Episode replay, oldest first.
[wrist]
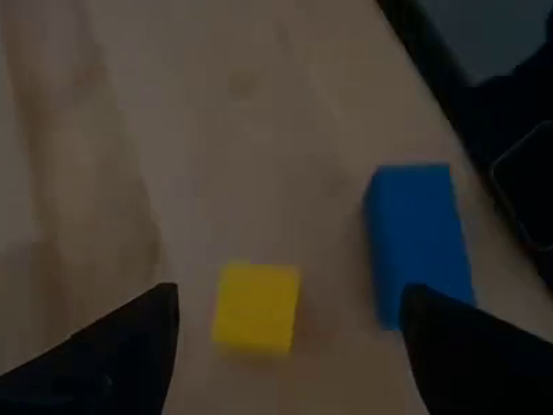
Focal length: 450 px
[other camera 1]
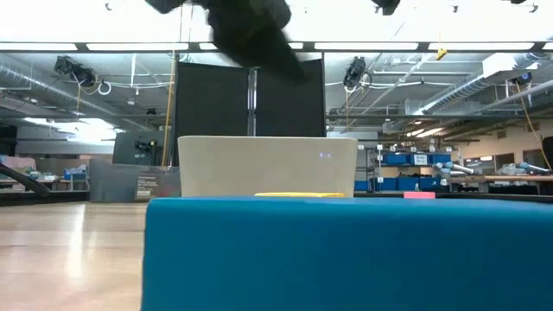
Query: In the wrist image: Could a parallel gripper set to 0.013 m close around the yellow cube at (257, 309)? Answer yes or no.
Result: no
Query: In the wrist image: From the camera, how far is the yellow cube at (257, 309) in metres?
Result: 0.16
